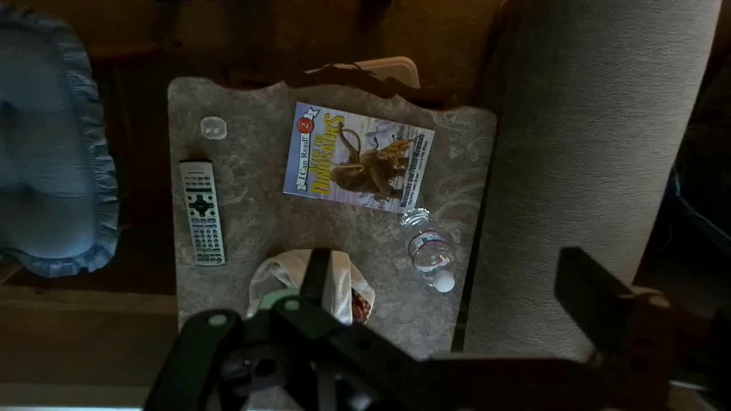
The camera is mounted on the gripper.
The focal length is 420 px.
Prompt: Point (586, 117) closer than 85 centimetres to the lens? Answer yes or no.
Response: Yes

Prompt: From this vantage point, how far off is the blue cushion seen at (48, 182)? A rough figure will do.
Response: Approx. 78 centimetres

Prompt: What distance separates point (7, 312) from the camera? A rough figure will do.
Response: Approx. 126 centimetres

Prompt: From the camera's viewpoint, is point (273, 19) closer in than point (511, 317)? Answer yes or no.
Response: No

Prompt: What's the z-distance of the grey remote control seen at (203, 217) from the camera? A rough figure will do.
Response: Approx. 70 centimetres

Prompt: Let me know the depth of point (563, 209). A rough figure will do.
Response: Approx. 71 centimetres

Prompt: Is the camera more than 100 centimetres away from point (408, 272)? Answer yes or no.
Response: No

